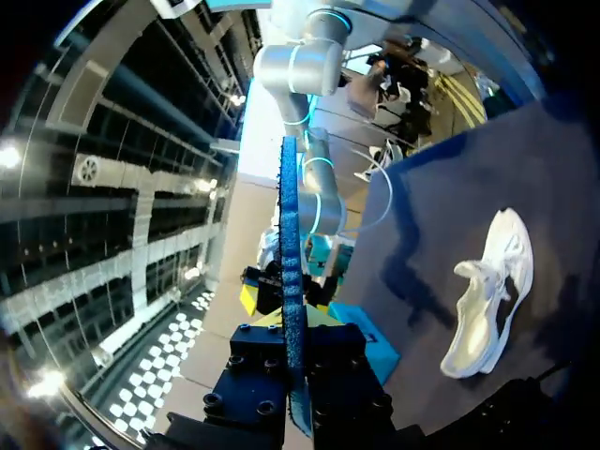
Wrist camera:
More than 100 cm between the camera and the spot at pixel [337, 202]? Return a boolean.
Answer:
False
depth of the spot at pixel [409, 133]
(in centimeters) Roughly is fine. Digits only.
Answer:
171
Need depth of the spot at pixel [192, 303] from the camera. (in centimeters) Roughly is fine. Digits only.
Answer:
577
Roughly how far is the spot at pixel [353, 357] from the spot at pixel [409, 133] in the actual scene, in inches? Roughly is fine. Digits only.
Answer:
90
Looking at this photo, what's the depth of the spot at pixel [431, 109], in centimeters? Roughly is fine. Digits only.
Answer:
143
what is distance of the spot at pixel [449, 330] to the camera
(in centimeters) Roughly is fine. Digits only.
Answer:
30
